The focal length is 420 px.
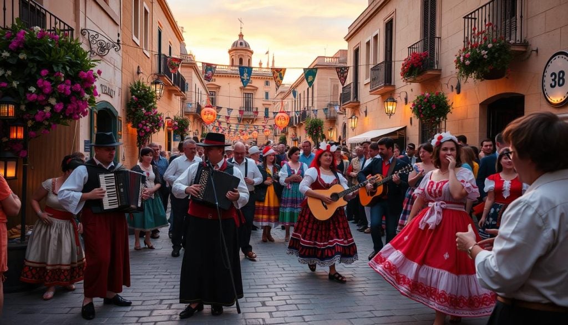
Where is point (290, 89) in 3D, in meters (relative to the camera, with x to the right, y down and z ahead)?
(0.80, -8.34, 48.19)

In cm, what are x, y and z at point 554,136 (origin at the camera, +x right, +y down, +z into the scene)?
(131, -12, 204)

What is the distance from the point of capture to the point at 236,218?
4.97m

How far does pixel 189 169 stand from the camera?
5.10 meters

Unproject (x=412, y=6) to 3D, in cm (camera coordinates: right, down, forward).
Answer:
(504, -607, 1639)

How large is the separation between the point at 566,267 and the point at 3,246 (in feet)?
14.7

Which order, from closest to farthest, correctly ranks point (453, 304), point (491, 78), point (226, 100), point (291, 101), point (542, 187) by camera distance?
point (542, 187) → point (453, 304) → point (491, 78) → point (291, 101) → point (226, 100)

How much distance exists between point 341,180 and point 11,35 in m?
5.11

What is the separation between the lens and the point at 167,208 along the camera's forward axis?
1395 centimetres

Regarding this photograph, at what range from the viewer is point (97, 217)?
473 centimetres

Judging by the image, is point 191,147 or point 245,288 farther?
point 191,147

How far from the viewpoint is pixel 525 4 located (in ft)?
33.4

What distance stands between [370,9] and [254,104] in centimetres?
5234

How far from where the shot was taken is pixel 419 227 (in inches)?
177

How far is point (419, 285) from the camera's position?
422 centimetres

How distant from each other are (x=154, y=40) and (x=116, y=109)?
6.54 metres

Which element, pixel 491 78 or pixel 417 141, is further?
pixel 417 141

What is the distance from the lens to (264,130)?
4519cm

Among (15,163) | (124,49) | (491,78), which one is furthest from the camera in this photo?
(124,49)

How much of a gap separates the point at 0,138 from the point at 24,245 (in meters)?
1.94

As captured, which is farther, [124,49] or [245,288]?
[124,49]

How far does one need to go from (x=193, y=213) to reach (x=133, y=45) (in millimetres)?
11680

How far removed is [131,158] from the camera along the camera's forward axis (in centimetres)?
1452
